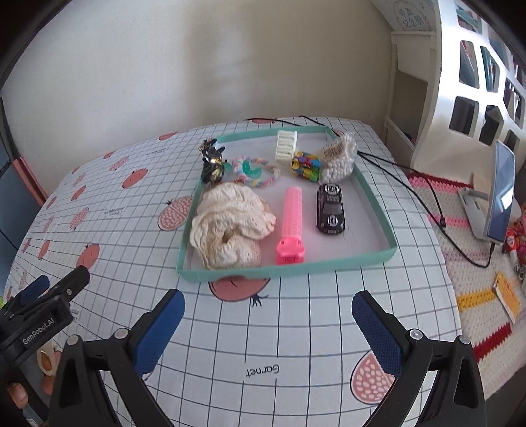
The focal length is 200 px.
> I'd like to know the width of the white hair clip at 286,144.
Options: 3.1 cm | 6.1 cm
3.1 cm
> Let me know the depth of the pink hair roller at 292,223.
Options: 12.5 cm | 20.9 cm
20.9 cm
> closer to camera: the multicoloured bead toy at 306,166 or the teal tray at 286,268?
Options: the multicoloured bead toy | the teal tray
the teal tray
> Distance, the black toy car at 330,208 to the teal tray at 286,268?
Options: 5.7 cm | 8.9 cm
8.9 cm
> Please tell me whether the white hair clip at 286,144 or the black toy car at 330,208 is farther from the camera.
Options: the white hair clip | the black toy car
the white hair clip
